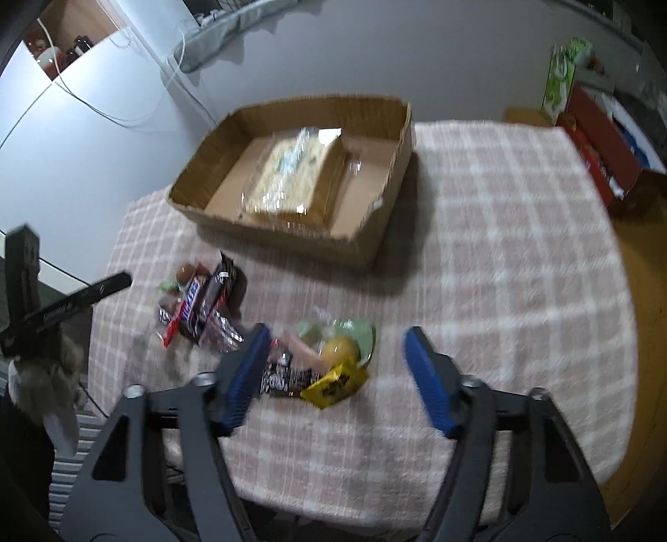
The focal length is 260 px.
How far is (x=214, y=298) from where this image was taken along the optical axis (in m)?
0.22

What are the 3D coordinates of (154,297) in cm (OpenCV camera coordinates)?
(-24.9, 4.7, 29.0)

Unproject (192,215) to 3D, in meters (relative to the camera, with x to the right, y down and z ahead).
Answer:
(-0.162, -0.055, 0.257)

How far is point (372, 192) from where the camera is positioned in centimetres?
24.3

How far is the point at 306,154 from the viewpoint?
0.802ft

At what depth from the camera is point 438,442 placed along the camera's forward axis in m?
0.14

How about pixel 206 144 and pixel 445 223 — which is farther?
pixel 206 144

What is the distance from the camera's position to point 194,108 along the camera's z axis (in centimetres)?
63.8

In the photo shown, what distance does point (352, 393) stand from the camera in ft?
0.59

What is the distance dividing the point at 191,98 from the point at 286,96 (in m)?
0.32

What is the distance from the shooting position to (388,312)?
19.9 centimetres

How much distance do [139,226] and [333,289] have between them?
41.4 cm

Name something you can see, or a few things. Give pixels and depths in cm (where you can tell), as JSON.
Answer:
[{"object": "yellow packet", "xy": [334, 386], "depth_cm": 17.0}, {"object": "yellow ball candy", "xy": [342, 348], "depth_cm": 17.9}, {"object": "checked table cloth", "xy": [521, 250], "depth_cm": 18.1}, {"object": "cardboard box", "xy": [292, 242]}, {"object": "clear-wrapped cracker pack", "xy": [292, 175]}, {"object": "green tissue pack", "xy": [563, 71]}]

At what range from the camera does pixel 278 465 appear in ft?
0.54

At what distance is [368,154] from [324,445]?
0.28 metres

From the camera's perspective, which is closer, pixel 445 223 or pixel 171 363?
pixel 445 223

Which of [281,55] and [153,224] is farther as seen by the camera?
[281,55]

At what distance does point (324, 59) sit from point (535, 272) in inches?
26.54
